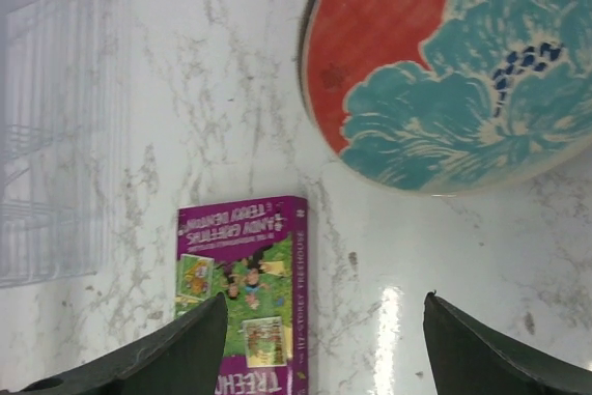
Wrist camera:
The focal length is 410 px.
Q: In a depth visualization where nearer surfaces are drawn brighter, which would appear darker, the purple book or the teal flower located at (524, 78)?
A: the purple book
Q: Which side of the frame, right or left, holds the teal flower located at (524, 78)?
A: right
Q: Would it be a mistake to say the purple book is farther from the camera than the teal flower located at (524, 78)?
A: no
Q: If you listed the objects in the order a Hebrew reader scans a line, which comes first, the teal flower located at (524, 78) or the purple book?
A: the teal flower
Q: Taking image rows numbered from the top, is the row of the teal flower located at (524, 78) minus the row of the purple book negative or positive?
A: negative
